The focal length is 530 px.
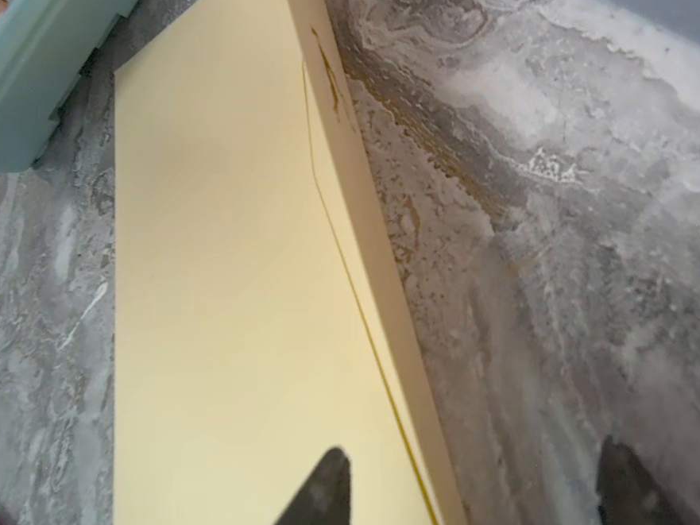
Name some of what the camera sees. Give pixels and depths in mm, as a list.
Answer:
- yellow envelope [228,242]: 184 mm

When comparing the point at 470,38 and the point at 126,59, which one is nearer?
the point at 470,38

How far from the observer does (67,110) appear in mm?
291

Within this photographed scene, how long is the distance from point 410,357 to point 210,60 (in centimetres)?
14.5

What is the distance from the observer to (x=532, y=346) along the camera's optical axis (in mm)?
111

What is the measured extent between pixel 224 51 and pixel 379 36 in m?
0.074

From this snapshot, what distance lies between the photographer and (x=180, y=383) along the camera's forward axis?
0.183 m

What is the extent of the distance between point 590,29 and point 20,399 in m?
0.238

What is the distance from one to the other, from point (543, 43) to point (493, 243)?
50mm

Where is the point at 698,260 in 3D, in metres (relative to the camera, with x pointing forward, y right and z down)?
(0.091, 0.067, 0.000)

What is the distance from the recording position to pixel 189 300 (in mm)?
190

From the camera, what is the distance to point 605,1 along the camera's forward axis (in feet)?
0.372

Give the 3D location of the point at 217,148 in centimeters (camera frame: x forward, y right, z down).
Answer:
(20.1, -4.4, -3.9)

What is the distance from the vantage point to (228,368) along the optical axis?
169mm

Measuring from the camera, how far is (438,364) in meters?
0.126

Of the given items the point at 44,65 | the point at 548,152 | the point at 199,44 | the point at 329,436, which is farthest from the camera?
the point at 44,65

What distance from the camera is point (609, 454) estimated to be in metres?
0.088

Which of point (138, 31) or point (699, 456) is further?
point (138, 31)
